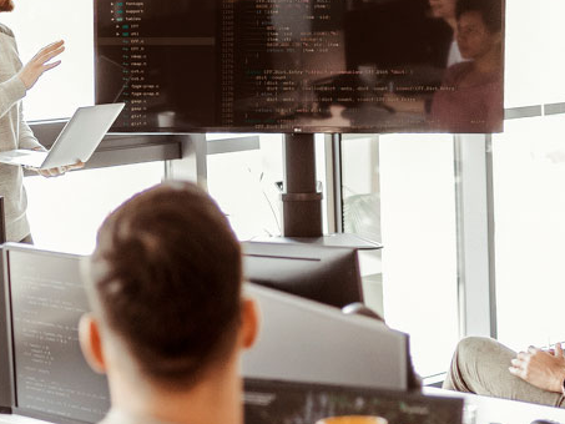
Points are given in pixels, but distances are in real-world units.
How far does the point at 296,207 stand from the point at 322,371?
7.63ft

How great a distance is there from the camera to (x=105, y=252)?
141 cm

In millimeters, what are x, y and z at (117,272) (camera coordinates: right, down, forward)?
(-158, 59, 1388)

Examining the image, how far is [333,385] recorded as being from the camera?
172 cm

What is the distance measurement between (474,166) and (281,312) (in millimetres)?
3240

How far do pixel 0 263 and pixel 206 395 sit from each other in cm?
122

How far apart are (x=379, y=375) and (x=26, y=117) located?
10.5 feet

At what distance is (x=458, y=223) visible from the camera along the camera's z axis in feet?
17.8

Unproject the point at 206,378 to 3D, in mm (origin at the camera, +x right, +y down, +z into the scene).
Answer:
(-73, 157, 1378)

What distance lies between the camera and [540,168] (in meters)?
5.06

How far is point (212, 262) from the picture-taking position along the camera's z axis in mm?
1407

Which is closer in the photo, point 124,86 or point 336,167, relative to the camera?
point 124,86

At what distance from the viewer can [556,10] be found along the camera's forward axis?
4.94m

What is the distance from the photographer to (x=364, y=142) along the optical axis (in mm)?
5547

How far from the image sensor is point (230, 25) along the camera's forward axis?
435cm

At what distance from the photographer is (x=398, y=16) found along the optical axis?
4.33 m

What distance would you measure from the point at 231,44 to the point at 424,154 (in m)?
1.36

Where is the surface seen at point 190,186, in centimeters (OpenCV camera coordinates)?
(-10, -3, 156)

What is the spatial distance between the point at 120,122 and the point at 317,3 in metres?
0.70
